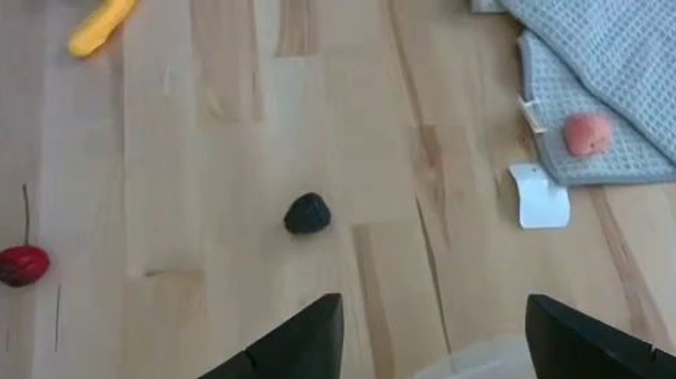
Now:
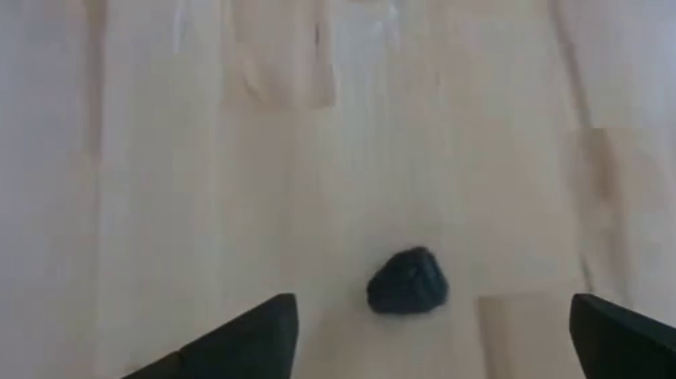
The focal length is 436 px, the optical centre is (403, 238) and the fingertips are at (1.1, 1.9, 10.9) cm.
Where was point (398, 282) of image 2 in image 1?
[300, 213]
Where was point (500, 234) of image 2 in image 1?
[366, 187]
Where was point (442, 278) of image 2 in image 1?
[327, 209]
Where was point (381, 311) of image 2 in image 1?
[292, 231]
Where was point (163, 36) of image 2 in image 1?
[158, 84]
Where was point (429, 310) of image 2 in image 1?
[320, 229]
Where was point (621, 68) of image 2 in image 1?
[443, 89]
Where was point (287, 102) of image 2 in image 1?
[236, 118]
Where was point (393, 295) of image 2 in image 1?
[298, 221]
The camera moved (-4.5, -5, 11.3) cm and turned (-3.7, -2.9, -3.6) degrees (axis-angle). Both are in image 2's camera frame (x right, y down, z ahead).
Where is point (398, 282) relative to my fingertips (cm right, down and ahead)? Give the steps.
Same point in image 1: (300, 213)
Lens distortion: small
Corrected for the turn = (300, 213) rotated by (3.7, 2.9, 3.6) degrees = (325, 179)
Shift in y = 179 - 282 = -103 px
Pixels from centre = 179 - 238 = -59 px
Depth = (focal length · move down - pixels from centre · move ahead) / shift = (436 · (-5) - (-59) · 11.3) / (-103) = (-2180 - (-666.7)) / (-103) = -1513.3 / (-103) = 14.7 cm
Right of the camera = (x - centre x) · depth / focal length = (398 - 403) · 14.7 / 436 = -0.2 cm
Down from the camera = (y - centre y) · depth / focal length = (282 - 238) · 14.7 / 436 = 1.5 cm
Offset = (right, down, depth) - fingertips = (-0.2, 1.5, 14.7) - (1.1, 1.9, 10.9) = (-1.3, -0.4, 3.8) cm
If I closed now, would that point be between the fingertips? no
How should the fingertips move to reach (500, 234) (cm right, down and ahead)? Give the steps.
Same point in image 1: (366, 187)
Lens distortion: small
Corrected for the turn = (366, 187) rotated by (3.7, 2.9, 3.6) degrees = (392, 157)
Shift in x = 392 - 500 = -108 px
Pixels from centre = 392 - 403 = -11 px
Depth = (focal length · move right - pixels from centre · move ahead) / shift = (436 · (-4.5) - (-11) · 11.3) / (-108) = (-1962 - (-124.3)) / (-108) = -1837.7 / (-108) = 17.0 cm
Right of the camera = (x - centre x) · depth / focal length = (500 - 403) · 17.0 / 436 = 3.8 cm
Down from the camera = (y - centre y) · depth / focal length = (234 - 238) · 17.0 / 436 = -0.2 cm
Offset = (right, down, depth) - fingertips = (3.8, -0.2, 17.0) - (1.1, 1.9, 10.9) = (2.7, -2.1, 6.1) cm
If I closed now, would that point be between the fingertips? no
